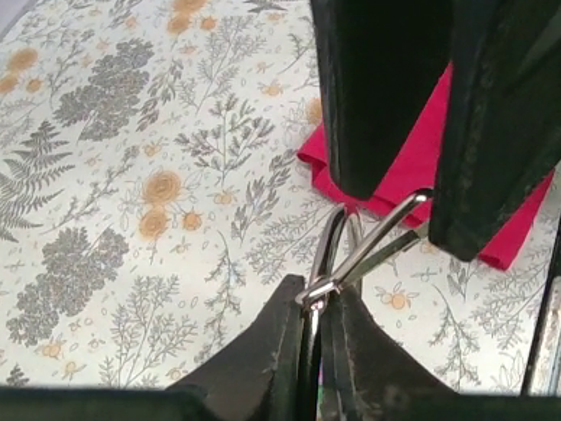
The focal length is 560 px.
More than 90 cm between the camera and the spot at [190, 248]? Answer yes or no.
no

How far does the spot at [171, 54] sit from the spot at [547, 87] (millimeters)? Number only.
622

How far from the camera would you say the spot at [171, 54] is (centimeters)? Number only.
67.3

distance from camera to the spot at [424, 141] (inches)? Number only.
20.1

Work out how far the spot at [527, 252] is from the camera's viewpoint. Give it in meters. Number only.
0.453

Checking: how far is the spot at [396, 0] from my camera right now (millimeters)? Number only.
127

